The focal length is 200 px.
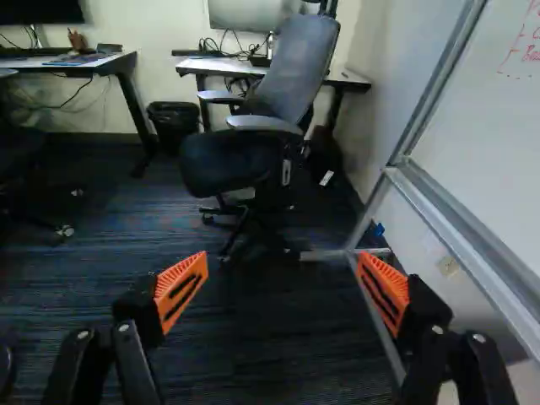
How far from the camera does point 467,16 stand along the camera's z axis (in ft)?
1.467

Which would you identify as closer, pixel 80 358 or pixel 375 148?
pixel 80 358

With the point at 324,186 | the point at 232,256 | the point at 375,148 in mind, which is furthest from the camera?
the point at 324,186

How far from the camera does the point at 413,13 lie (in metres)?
1.005

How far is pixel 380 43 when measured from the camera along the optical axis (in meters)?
1.266

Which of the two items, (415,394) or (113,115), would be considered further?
(113,115)

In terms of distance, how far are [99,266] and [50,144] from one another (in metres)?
1.616

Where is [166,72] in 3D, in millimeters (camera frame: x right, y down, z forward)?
(-885, -1095, 1584)

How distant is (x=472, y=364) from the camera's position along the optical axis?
91 millimetres

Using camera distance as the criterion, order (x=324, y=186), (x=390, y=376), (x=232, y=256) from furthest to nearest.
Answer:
(x=324, y=186) > (x=232, y=256) > (x=390, y=376)

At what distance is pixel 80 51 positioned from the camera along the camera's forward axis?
4.284 feet

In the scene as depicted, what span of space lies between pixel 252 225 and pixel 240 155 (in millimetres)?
538

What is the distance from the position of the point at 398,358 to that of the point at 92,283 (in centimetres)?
141.1

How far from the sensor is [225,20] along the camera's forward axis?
1297mm

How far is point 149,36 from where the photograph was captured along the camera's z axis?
4.641 feet

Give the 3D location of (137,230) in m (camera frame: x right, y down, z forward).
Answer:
(-0.852, 0.123, 1.218)

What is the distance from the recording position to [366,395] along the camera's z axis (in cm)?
76.5

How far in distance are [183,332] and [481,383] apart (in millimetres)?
1026

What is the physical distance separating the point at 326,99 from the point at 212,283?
1.779 meters

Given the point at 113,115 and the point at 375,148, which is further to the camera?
the point at 113,115

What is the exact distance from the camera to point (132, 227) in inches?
48.49

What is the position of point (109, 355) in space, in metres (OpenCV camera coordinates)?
(-0.090, 0.077, 0.104)

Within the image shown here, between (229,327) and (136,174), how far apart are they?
1.402 metres
